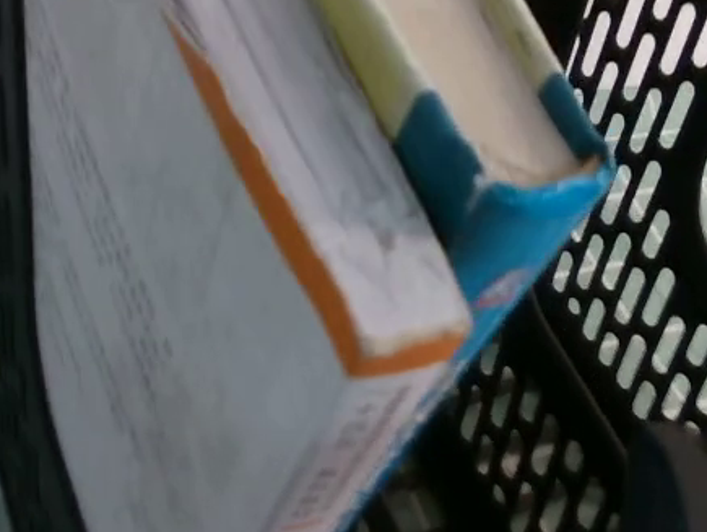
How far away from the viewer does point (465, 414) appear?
1.451 feet

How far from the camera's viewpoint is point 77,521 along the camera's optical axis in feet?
0.86

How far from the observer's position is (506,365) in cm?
42.4

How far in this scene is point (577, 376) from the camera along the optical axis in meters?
0.39

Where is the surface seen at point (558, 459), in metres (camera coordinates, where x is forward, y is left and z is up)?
(0.392, -0.080, -0.075)

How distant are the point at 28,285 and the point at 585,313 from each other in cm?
23.8

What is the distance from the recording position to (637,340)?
0.42 meters

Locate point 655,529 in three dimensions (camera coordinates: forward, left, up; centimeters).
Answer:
(10.2, -3.0, -2.6)

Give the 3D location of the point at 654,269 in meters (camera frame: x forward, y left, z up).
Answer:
(0.392, -0.117, -0.001)

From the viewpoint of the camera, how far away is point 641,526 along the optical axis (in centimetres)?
10.9

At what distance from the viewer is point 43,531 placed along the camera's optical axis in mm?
308

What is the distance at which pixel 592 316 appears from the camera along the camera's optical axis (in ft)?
1.39

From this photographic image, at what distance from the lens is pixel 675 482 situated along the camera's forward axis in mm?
98
